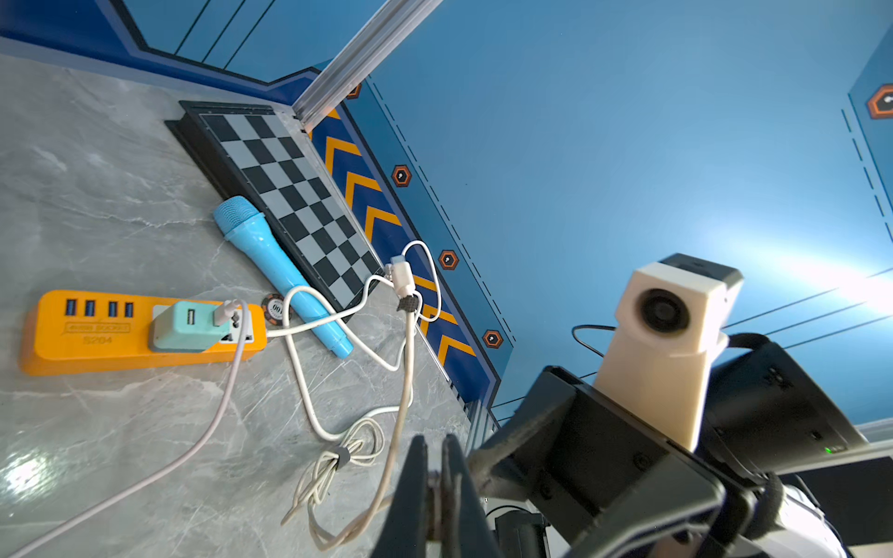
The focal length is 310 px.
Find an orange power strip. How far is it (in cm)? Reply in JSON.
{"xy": [96, 345], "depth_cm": 22.6}
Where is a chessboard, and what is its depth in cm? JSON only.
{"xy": [289, 194], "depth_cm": 45.4}
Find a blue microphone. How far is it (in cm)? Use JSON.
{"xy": [270, 263], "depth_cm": 38.6}
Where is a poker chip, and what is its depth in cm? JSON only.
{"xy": [275, 308], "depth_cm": 39.6}
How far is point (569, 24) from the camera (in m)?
0.520
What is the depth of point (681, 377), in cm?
14.4
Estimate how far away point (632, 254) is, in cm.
58.7
